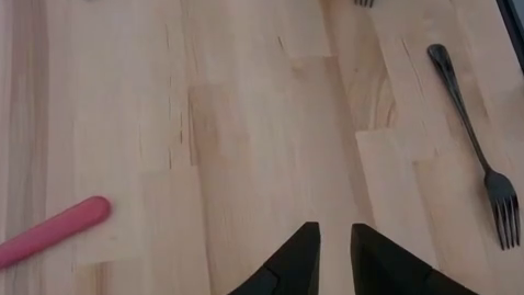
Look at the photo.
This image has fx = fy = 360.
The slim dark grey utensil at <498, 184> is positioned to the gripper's right.
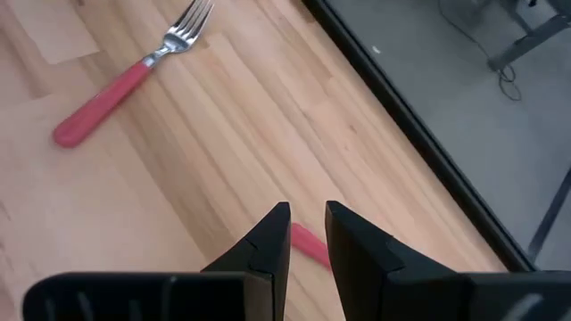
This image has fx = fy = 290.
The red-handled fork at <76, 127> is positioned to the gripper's left.
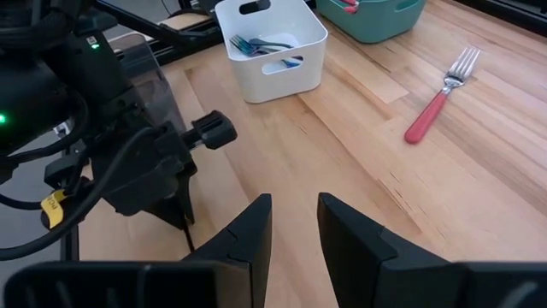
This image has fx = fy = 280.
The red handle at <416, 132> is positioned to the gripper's right.
